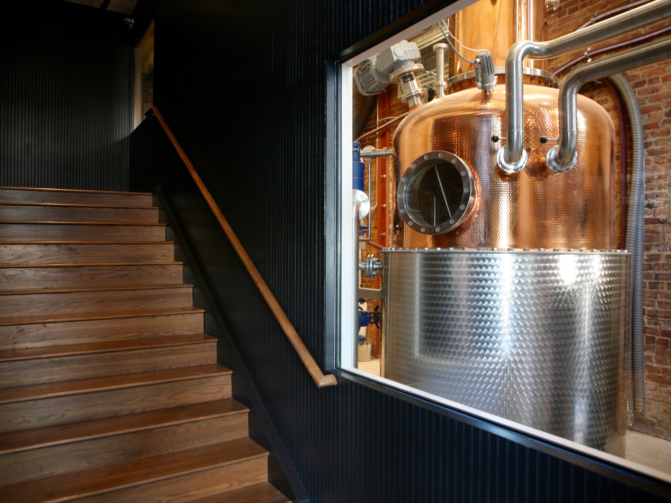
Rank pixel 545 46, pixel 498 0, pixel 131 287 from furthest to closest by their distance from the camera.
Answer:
pixel 131 287 → pixel 498 0 → pixel 545 46

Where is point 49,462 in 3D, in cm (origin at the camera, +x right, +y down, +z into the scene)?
(-124, 91, 218)

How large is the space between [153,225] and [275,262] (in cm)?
188

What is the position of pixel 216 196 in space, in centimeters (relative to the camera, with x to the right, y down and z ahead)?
(-78, -36, 335)

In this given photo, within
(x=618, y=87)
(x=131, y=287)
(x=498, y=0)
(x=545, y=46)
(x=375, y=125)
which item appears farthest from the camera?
(x=375, y=125)

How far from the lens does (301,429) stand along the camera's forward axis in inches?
93.2

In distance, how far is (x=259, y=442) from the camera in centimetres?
260

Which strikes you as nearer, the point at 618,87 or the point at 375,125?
the point at 618,87

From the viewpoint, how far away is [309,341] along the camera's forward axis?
2.29 metres

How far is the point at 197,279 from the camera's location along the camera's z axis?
3522mm

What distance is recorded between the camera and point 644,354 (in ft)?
7.28

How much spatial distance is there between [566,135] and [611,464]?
1.20 meters

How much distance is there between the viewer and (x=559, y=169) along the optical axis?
201 cm

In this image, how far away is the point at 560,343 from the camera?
1.92 metres

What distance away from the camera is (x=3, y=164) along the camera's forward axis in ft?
18.7

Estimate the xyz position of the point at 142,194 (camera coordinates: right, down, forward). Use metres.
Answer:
(-1.71, -0.51, 4.51)

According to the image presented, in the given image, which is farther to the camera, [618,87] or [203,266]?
[203,266]

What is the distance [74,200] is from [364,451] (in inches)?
134

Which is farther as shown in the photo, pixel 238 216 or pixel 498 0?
pixel 238 216

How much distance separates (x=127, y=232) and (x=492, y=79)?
9.71 feet

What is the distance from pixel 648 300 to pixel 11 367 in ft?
9.68

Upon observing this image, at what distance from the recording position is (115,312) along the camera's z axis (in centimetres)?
320

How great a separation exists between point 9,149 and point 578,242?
603cm
